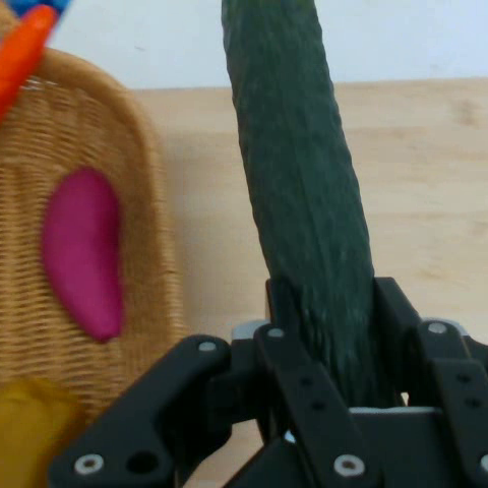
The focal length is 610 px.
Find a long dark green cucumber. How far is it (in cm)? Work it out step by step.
Location: (303, 183)
Edges: (253, 213), (359, 192)
Size in the image = √((359 − 253)² + (213 − 192)²) = 108 px
Physical size ≈ 3.4 cm
Depth = focal length × physical size ÷ size in the image = 610 × 3.4 ÷ 108 = 19.2 cm
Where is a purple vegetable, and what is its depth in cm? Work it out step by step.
Location: (83, 219)
Edges: (79, 170), (85, 330)
Size in the image = √((85 − 79)² + (330 − 170)²) = 160 px
Physical size ≈ 10.3 cm
Depth = focal length × physical size ÷ size in the image = 610 × 10.3 ÷ 160 = 39.3 cm
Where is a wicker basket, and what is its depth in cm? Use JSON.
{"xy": [0, 327], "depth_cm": 38.6}
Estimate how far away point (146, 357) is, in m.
0.348
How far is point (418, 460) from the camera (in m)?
0.105
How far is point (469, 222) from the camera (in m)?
0.405
